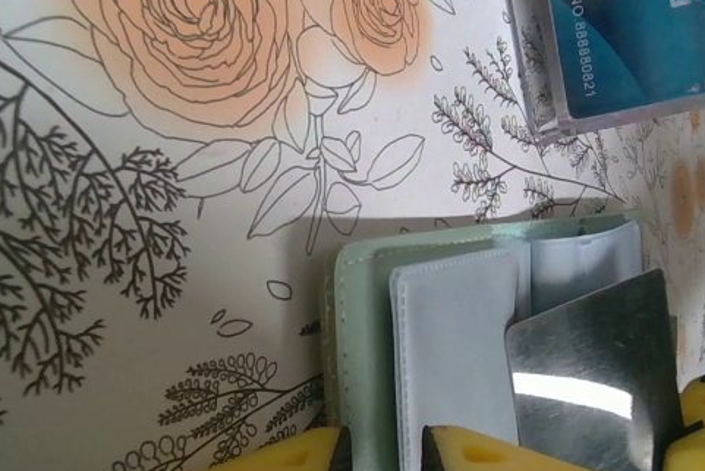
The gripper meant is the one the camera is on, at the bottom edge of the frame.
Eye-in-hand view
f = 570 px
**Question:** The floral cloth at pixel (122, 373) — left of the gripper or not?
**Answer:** Yes.

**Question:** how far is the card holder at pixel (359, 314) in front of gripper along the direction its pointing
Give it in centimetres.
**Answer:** Approximately 1.6 cm.

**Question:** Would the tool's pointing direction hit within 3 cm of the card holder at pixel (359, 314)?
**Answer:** Yes.

